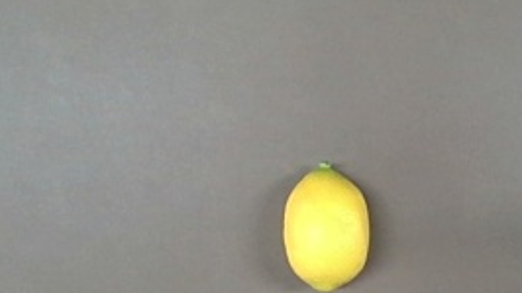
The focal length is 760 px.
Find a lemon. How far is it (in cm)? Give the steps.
Position in the image: (324, 211)
Edges: (326, 164), (326, 290)
Span in pixels = 290 - 164 = 126 px
Actual span ≈ 9.3 cm
Distance from the camera = focal length × actual span / span in pixels = 760 × 9.3 / 126 = 56.1 cm
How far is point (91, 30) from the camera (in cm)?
57.9
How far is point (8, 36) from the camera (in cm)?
57.8
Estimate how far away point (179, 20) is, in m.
0.580
